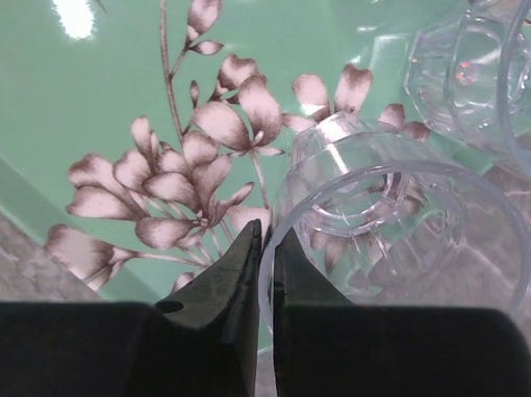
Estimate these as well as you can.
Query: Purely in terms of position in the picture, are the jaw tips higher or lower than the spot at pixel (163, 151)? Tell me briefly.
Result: The jaw tips are lower in the picture.
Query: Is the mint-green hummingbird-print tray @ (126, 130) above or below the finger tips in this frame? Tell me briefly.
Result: In the frame, the mint-green hummingbird-print tray @ (126, 130) is above the finger tips.
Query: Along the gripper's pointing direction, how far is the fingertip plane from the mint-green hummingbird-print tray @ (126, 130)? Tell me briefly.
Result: About 6.2 cm, forward only.
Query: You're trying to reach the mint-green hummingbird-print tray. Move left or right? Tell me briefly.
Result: Going by the photo, left.
